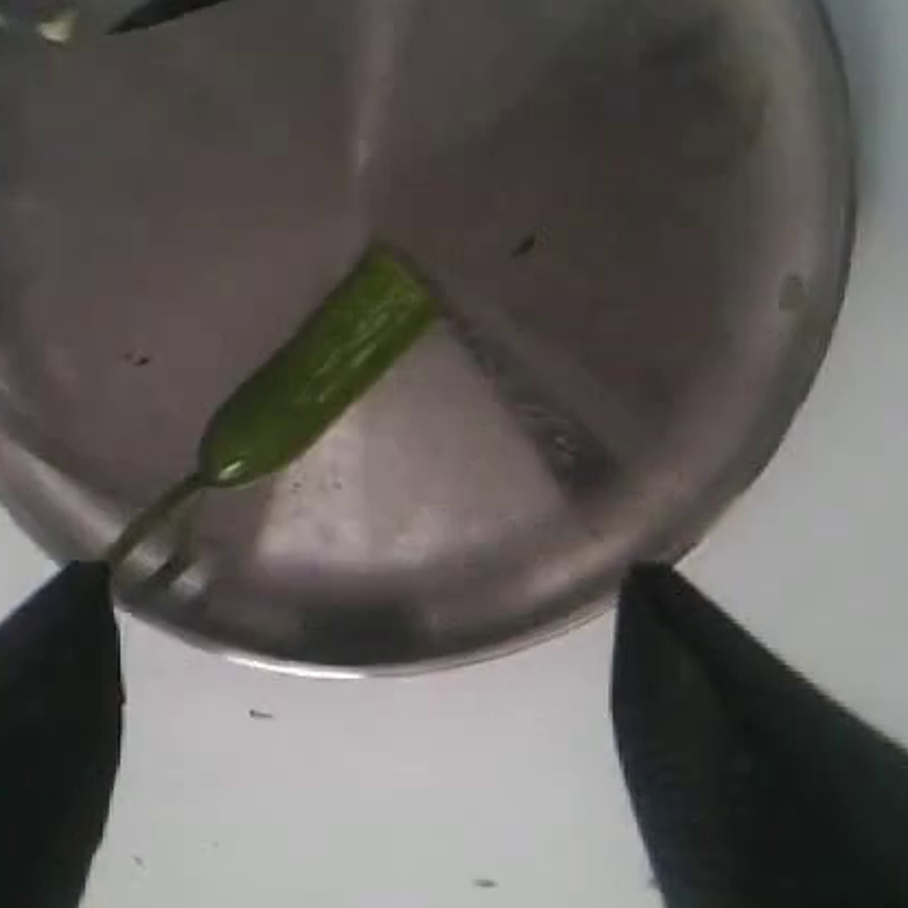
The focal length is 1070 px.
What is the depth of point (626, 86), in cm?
29.0
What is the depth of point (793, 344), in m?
0.276
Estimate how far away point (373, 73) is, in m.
0.303
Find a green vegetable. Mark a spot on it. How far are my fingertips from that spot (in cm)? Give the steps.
Where the fingertips would meet: pixel (369, 641), depth ≈ 12.0 cm
Green vegetable: pixel (381, 309), depth ≈ 28.5 cm
Ahead = object depth - fingertip depth = 28.5 - 12.0 = 16.5 cm
Right of the fingertips ≈ 0.6 cm
Down from the fingertips ≈ -4.4 cm
Total distance = √(ahead² + right² + down²) = √(16.5² + 0.6² + (-4.4)²) = 17.1 cm
